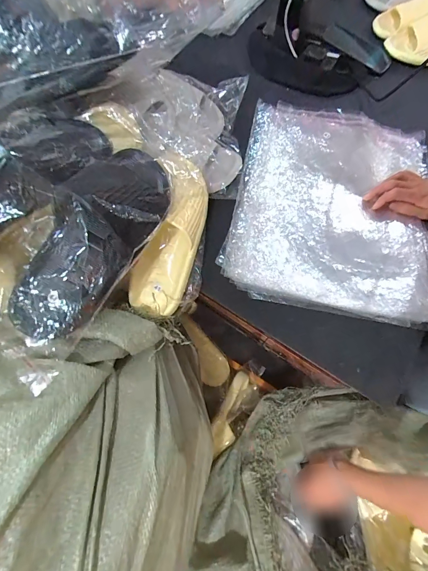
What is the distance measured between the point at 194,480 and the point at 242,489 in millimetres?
185

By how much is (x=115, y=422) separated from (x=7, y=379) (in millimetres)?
134

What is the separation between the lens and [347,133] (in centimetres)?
56.0

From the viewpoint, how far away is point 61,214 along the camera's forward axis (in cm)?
32.1

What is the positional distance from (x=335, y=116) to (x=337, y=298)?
1.244 feet

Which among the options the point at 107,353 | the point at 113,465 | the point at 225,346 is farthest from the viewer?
the point at 225,346

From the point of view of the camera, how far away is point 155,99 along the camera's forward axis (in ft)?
1.545

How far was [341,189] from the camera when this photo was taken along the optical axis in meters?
0.530

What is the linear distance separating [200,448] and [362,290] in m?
0.340

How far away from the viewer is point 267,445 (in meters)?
0.591

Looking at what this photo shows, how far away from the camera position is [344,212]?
1.657ft

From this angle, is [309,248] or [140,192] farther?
[309,248]

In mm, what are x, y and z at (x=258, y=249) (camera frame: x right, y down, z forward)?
(70, -57, 447)

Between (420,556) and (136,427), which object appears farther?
(420,556)

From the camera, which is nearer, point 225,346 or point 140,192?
point 140,192

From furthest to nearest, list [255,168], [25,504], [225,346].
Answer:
[225,346], [255,168], [25,504]

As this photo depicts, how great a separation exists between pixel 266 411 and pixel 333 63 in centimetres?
80.8

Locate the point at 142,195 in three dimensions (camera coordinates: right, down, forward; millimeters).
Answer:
(-90, -114, 361)

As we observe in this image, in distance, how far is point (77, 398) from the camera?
311 millimetres

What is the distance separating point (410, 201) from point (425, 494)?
427 millimetres

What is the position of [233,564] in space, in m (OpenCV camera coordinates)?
(0.032, 0.457, 0.466)

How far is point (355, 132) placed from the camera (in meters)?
0.561

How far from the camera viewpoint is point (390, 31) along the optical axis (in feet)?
2.491
